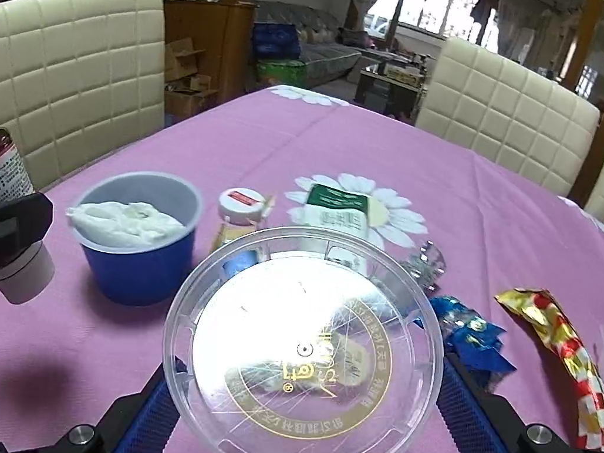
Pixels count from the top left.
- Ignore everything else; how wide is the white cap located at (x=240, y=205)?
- 3.7 cm
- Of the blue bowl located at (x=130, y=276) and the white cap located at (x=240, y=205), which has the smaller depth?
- the blue bowl
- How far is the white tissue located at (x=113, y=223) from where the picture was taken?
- 18.7 cm
